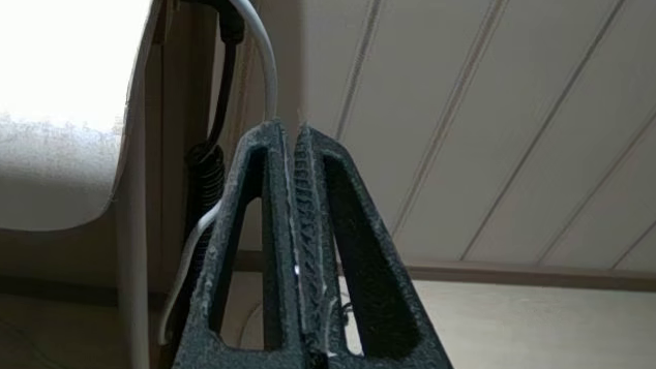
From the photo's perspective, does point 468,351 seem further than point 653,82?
Yes

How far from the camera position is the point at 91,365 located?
853 millimetres

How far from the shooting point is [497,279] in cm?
107.9

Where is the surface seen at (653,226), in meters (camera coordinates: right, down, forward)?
(0.442, 0.057, 0.990)

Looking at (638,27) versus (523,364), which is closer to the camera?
(638,27)

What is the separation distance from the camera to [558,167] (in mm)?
890

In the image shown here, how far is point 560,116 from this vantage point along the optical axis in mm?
817

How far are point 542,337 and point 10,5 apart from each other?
98.0cm

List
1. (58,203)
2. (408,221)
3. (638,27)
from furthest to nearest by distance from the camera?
(408,221)
(638,27)
(58,203)

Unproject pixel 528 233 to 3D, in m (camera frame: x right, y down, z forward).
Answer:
(0.278, 0.068, 0.997)

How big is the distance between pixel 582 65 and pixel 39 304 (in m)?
0.748

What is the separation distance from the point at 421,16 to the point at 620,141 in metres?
0.321

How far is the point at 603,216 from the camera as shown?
3.184 ft

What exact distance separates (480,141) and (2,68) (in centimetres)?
68.8

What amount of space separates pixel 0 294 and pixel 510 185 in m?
0.714

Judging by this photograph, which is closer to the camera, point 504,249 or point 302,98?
point 302,98

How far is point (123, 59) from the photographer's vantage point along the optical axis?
0.232 metres

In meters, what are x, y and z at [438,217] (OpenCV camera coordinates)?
(0.147, 0.044, 0.949)

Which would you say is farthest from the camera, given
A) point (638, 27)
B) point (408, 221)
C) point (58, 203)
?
point (408, 221)

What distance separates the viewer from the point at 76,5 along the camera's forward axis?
0.244 meters

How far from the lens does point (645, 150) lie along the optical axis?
867 mm

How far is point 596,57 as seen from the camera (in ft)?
2.468

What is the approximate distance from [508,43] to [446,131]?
0.450 ft
